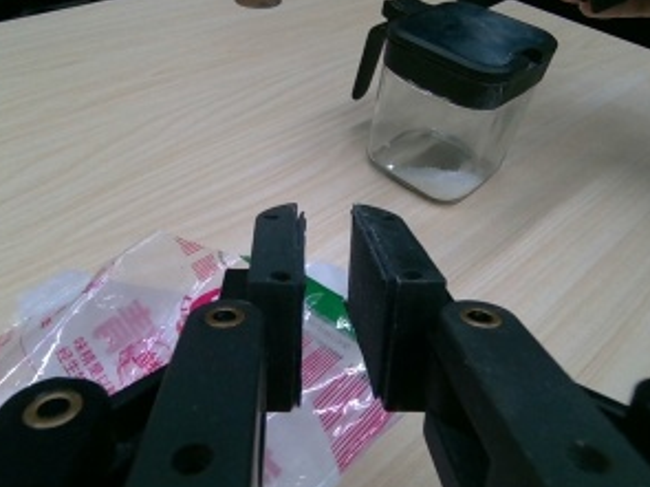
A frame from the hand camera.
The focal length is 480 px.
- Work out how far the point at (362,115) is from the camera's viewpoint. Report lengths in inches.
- About 14.2 inches
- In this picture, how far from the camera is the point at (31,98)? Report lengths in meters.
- About 0.338 meters
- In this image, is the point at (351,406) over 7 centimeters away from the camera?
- Yes
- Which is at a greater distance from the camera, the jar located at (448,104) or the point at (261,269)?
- The jar located at (448,104)
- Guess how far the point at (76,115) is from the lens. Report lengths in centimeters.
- About 32.7 centimeters
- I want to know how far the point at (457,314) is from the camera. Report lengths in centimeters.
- About 7.7 centimeters
